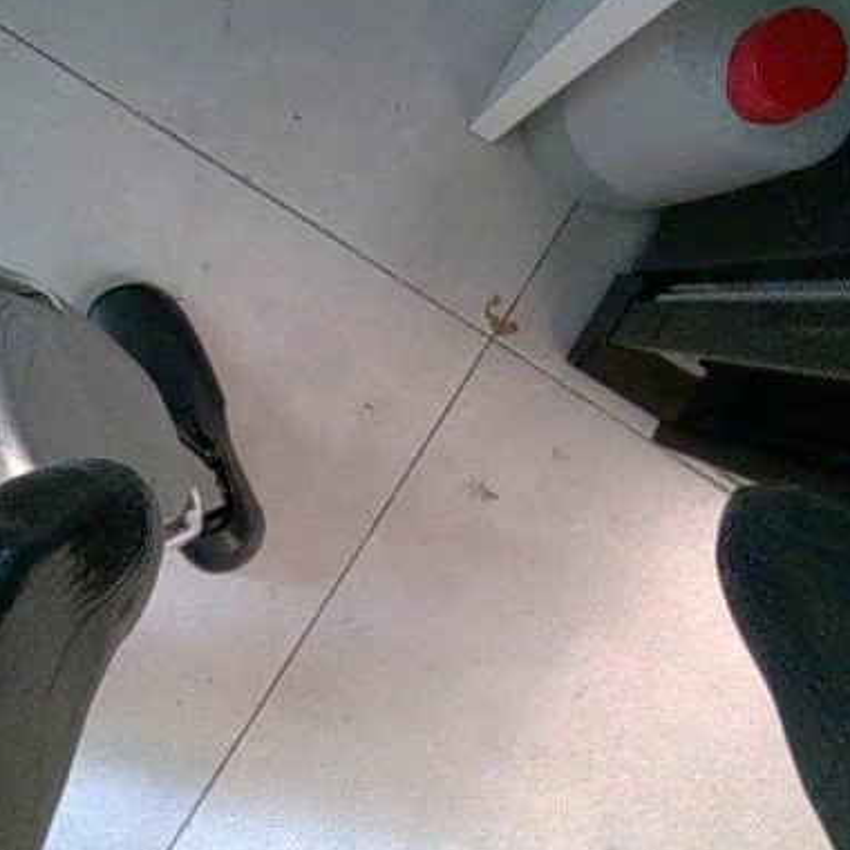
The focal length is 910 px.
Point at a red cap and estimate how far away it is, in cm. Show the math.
Pixel: (786, 68)
Endpoints: (763, 21), (809, 113)
Size in pixels = √((809 - 763)² + (113 - 21)²) = 103 px
Real size ≈ 4.5 cm
Depth = focal length × real size / size in pixels = 910 × 4.5 / 103 = 39.8 cm
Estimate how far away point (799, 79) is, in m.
0.390
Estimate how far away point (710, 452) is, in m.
0.512
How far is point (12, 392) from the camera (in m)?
0.235
